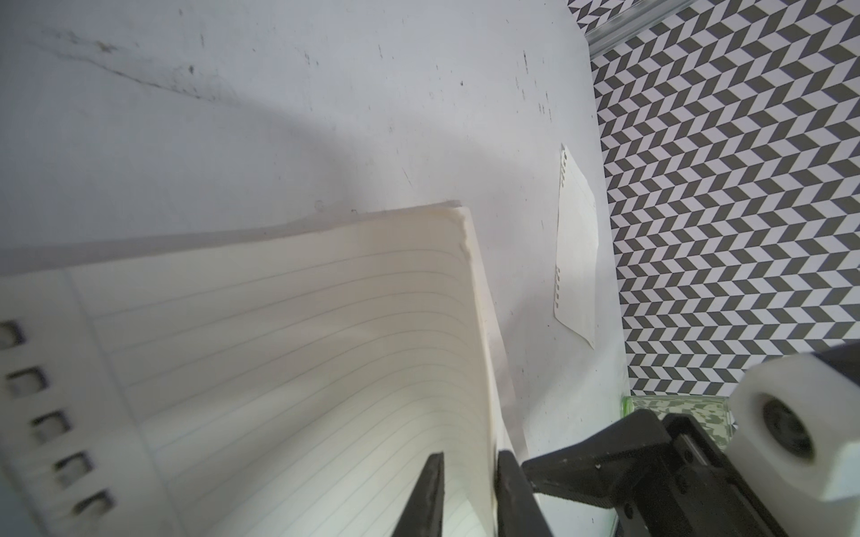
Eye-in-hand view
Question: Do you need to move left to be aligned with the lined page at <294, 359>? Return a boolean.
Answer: True

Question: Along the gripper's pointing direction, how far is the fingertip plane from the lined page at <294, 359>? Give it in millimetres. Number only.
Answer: 19

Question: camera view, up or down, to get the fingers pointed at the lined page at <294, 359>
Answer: up

